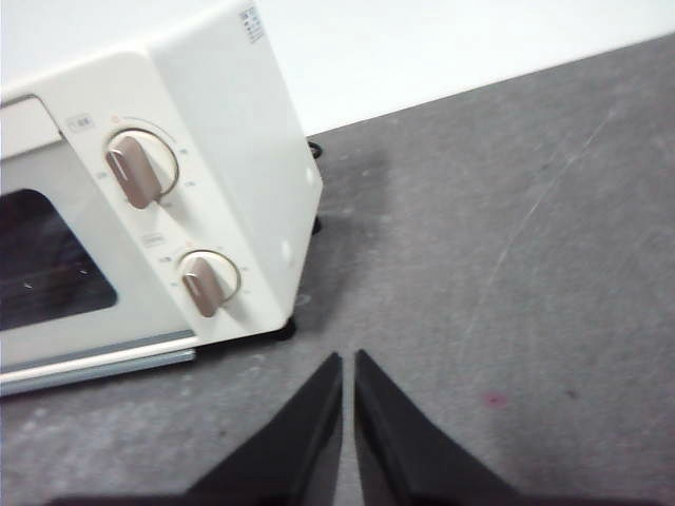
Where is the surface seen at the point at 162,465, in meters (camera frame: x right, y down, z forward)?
(-0.106, 0.125, 0.278)

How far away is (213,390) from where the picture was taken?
31.9cm

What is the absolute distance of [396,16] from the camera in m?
0.64

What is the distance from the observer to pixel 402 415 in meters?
0.09

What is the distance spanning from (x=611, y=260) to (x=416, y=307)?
0.417 feet

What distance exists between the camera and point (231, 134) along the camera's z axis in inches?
10.95

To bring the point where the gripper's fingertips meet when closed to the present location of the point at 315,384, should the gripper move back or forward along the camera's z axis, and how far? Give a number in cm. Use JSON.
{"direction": "back", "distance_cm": 2.4}

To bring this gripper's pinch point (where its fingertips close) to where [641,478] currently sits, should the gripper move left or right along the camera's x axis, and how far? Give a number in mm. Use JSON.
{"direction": "right", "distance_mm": 121}

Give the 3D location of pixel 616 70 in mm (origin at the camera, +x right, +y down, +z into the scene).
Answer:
(324, -218, 572)

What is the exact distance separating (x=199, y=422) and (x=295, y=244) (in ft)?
0.44

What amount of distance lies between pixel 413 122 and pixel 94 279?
1.510 feet

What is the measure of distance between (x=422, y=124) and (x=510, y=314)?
386mm

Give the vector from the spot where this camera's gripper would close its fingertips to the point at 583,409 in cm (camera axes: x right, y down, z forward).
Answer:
(11.2, 4.6, 10.5)

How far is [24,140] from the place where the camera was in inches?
9.54

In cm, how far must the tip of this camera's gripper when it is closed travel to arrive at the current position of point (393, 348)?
18.2

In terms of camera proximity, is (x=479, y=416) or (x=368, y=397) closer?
(x=368, y=397)

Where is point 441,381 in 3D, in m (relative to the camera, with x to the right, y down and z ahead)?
(0.054, 0.073, 0.267)

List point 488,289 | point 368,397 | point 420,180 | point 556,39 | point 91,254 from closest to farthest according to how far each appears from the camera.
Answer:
1. point 368,397
2. point 91,254
3. point 488,289
4. point 420,180
5. point 556,39

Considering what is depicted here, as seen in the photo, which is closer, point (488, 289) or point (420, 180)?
point (488, 289)

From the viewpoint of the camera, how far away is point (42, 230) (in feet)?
0.91

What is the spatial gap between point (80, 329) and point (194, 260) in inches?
4.50

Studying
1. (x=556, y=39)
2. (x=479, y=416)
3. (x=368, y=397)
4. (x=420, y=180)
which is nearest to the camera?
(x=368, y=397)

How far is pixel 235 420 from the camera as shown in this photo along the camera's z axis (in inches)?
11.44

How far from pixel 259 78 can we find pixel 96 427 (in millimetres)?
269

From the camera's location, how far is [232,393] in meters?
0.31

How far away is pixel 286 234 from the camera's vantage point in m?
0.33

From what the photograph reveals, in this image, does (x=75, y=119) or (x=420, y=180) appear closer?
(x=75, y=119)
